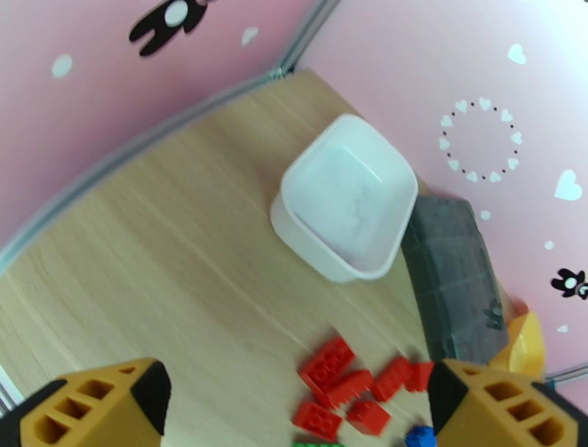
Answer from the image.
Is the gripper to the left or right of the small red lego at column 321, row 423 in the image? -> left
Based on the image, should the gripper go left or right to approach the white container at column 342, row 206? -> right
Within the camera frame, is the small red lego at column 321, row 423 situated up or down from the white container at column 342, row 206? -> down
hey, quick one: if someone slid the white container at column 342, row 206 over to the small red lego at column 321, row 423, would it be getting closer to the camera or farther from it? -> closer
